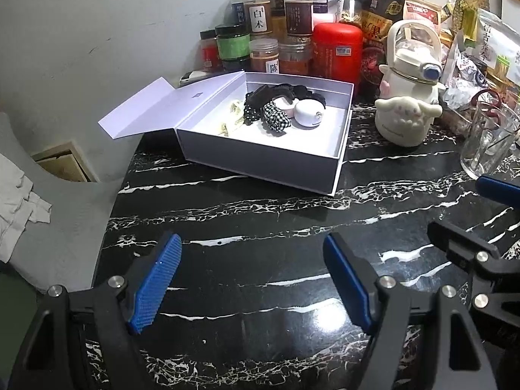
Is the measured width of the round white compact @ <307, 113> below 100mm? Yes
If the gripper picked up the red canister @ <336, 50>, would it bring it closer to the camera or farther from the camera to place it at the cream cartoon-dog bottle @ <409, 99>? Closer
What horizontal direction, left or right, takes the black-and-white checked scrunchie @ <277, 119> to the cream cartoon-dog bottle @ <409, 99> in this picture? Right
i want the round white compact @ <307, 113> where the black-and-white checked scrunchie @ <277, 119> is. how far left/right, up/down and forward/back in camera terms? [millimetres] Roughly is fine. Left 49mm / down 13mm / back 8mm
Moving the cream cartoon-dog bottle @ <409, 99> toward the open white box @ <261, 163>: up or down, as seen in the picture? Down
